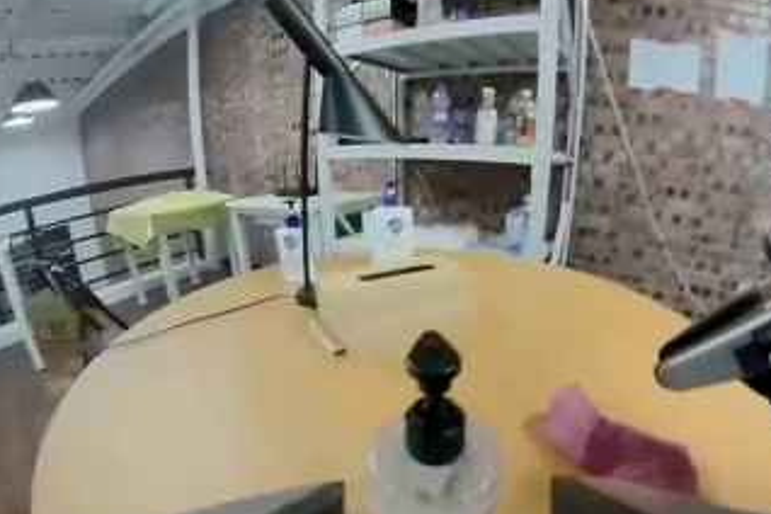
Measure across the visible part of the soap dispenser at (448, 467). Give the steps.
Real span ≈ 6.3 cm
Edges: (369, 467), (500, 467)
Span in the image = 500 - 369 = 131 px
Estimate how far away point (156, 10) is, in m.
2.341
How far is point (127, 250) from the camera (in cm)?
217.0
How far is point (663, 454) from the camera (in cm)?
27.8
